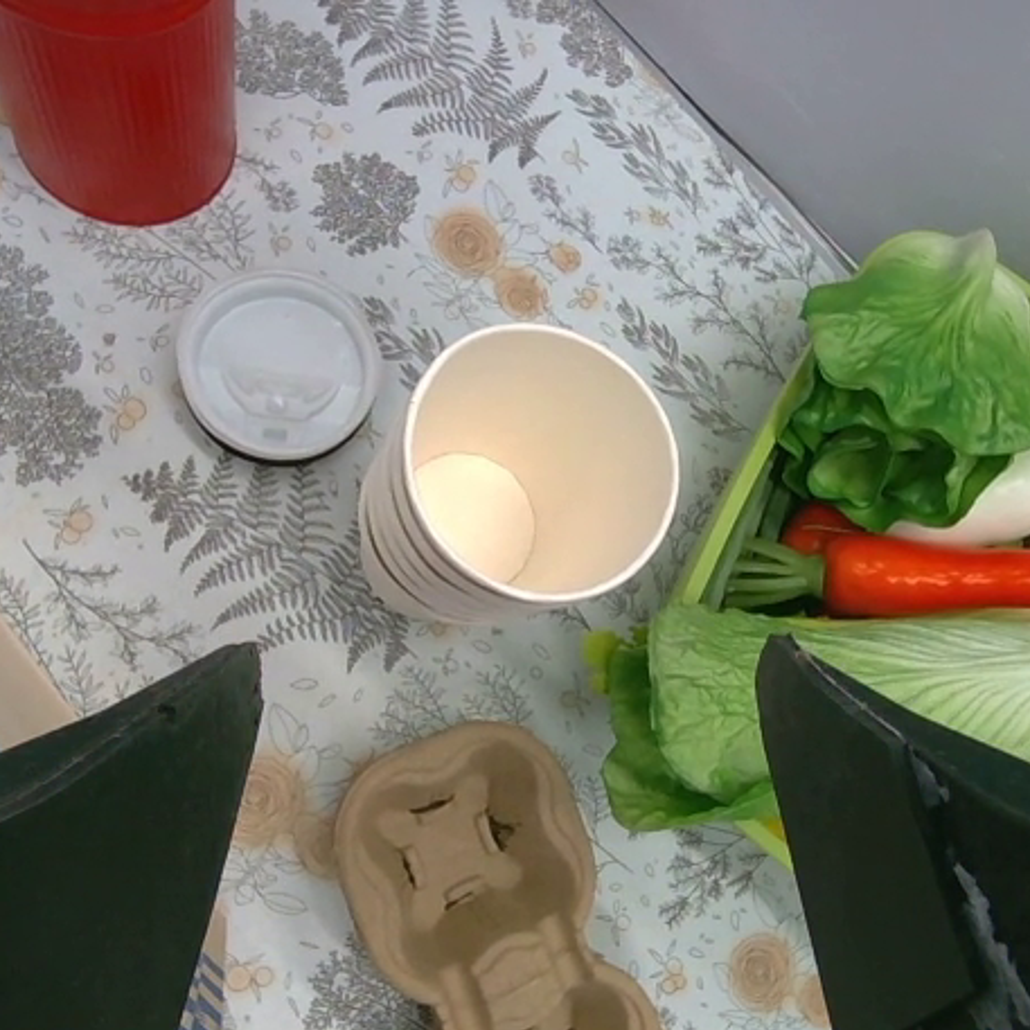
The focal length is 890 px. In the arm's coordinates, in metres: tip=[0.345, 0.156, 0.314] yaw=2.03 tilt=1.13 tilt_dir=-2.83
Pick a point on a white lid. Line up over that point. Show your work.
White lid: at (278, 359)
Spot straight below the gripper: (333, 725)
Gap right in the picture ≈ -0.038 m
Gap up in the picture ≈ 0.168 m
Picture right, in the arm's axes = (cos(yaw), sin(yaw)) = (cos(2.03), sin(2.03)) = (-0.443, 0.896)
Picture up, in the arm's axes = (-sin(yaw), cos(yaw)) = (-0.896, -0.443)
Move = gap right · picture right + gap up · picture up = -0.038 · (-0.443, 0.896) + 0.168 · (-0.896, -0.443) = (-0.134, -0.108) m
Goal = tip + move = (0.345, 0.156) + (-0.134, -0.108) = (0.211, 0.048) m
Distance to move = √((-0.134)² + (-0.108)²) = 0.172 m
Already lined up (within 0.02 m)? 0.172 ≥ 0.02, so no
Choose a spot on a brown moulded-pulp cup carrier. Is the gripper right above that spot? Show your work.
Brown moulded-pulp cup carrier: at (463, 846)
Spot straight below the gripper: (333, 725)
Gap right in the picture ≈ 0.060 m
Gap up in the picture ≈ -0.055 m
Picture right, in the arm's axes = (cos(yaw), sin(yaw)) = (cos(2.03), sin(2.03)) = (-0.443, 0.896)
Picture up, in the arm's axes = (-sin(yaw), cos(yaw)) = (-0.896, -0.443)
Move = gap right · picture right + gap up · picture up = 0.060 · (-0.443, 0.896) + (-0.055) · (-0.896, -0.443) = (0.023, 0.078) m
Goal = tip + move = (0.345, 0.156) + (0.023, 0.078) = (0.368, 0.234) m
Distance to move = √(0.023² + 0.078²) = 0.081 m
Lined up (within 0.02 m)? 0.081 ≥ 0.02, so no
